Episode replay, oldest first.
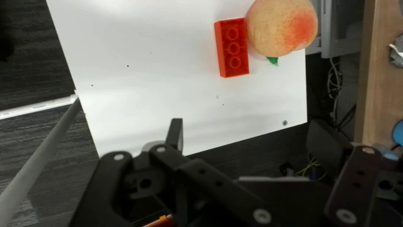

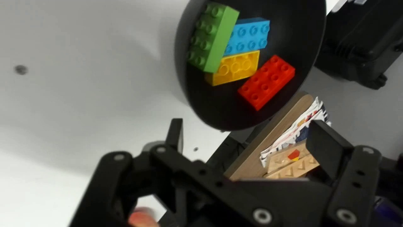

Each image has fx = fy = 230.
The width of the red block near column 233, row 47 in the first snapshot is 3.6 centimeters.
